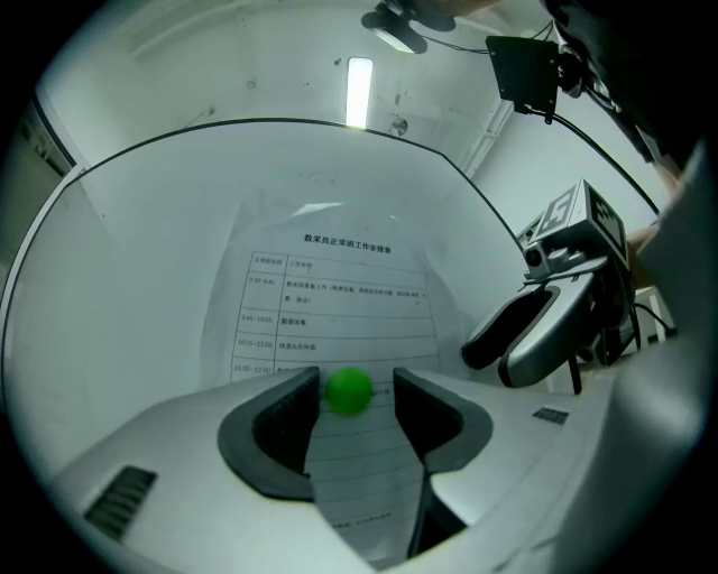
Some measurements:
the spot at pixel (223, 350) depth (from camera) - 89 mm
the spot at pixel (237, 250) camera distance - 117 mm
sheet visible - yes
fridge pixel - no fridge visible
